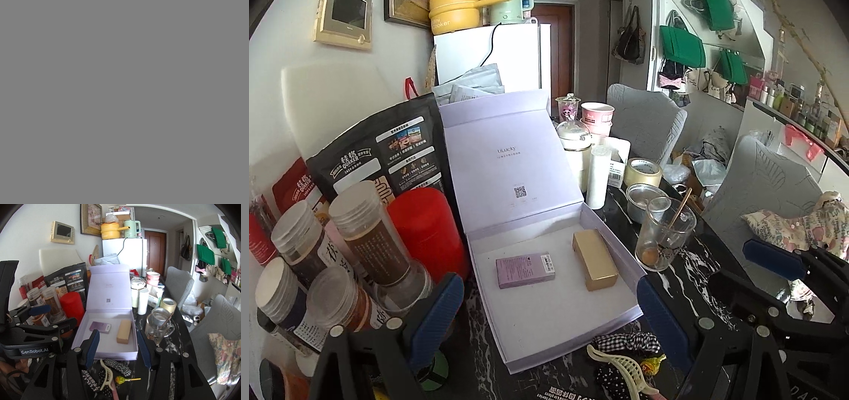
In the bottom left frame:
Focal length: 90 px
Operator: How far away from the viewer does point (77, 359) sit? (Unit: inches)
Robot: 2.6 inches.
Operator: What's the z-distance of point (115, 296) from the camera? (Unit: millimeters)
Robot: 454 millimeters.
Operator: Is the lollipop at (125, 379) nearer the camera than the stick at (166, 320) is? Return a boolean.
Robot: True
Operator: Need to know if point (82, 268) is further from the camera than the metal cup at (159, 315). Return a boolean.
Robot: True
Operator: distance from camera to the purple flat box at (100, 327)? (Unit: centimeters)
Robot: 39.6 centimeters.
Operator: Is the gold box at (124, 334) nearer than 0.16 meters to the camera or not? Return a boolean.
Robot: False
